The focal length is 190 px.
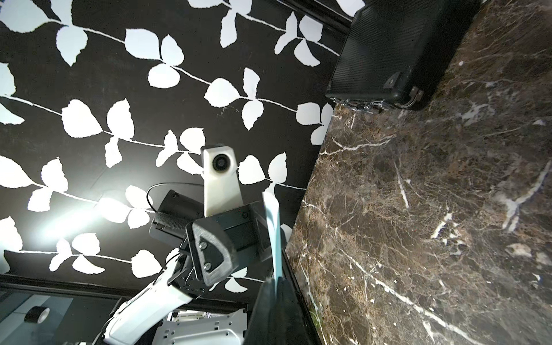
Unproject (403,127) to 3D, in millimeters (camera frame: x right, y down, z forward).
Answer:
(237, -85, 351)

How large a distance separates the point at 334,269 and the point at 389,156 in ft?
0.82

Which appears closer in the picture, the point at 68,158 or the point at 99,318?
the point at 68,158

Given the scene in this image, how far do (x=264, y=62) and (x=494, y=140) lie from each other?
0.56m

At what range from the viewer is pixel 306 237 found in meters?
0.58

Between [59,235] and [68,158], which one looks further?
[59,235]

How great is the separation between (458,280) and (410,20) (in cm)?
36.0

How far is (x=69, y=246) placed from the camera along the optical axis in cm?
61.7

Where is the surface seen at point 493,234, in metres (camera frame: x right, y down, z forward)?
(0.237, 0.057, 0.207)

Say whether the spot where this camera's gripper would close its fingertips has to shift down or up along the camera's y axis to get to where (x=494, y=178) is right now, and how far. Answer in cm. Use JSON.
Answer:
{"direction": "up", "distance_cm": 5.0}

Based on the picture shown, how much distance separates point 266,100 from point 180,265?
51.0 cm

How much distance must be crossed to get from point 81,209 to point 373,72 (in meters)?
0.87

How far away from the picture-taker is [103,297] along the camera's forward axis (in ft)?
2.15

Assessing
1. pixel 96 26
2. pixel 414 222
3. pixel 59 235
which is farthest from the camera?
pixel 59 235

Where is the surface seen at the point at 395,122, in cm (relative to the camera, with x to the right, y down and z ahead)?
(23.4, -9.8, 36.9)

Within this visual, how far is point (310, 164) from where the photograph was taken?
71.1 centimetres

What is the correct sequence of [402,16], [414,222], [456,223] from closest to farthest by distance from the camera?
[456,223] → [414,222] → [402,16]

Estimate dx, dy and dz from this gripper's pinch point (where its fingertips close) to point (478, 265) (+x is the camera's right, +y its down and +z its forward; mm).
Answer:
(226, 40, 117)

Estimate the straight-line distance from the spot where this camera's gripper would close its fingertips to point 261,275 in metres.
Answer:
0.76

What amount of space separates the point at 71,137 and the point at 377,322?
2.771 feet

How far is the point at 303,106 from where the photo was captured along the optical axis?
65.6 centimetres

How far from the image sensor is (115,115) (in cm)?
55.8

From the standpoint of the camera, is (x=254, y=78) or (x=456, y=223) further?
(x=254, y=78)

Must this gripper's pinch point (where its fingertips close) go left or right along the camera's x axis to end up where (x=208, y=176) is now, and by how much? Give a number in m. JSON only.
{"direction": "left", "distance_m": 0.071}

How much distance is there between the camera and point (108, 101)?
0.55 metres

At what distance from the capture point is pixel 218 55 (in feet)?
1.88

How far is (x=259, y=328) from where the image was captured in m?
0.06
